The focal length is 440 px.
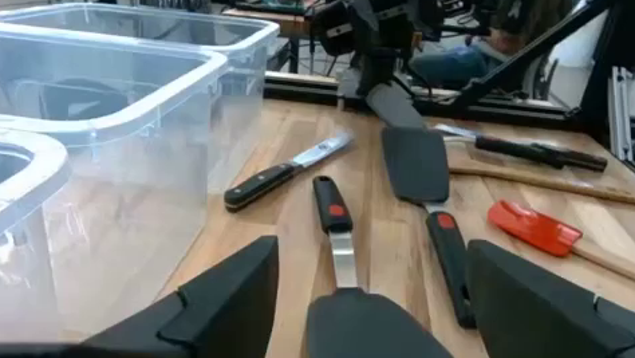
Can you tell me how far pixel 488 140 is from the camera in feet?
1.98

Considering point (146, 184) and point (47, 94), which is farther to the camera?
point (47, 94)

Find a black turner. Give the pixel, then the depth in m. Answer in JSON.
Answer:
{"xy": [375, 334], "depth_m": 0.268}

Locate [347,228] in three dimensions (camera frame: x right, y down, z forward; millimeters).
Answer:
(27, 43, 376)

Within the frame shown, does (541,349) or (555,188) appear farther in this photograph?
(555,188)

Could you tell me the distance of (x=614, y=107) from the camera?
67.0 centimetres

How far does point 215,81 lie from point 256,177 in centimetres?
13.9

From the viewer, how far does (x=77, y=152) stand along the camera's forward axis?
194 mm

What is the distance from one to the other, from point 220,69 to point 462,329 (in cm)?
26.2

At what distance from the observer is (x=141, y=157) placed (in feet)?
0.85

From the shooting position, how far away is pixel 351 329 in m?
0.28

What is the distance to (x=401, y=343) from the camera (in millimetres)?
256

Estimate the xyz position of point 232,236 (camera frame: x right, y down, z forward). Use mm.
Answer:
(-75, 52, 390)

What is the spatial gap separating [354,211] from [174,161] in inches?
7.72

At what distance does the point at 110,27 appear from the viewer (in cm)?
57.4

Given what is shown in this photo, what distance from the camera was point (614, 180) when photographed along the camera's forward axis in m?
0.56

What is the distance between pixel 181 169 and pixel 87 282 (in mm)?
113

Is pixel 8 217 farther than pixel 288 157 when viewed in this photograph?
No
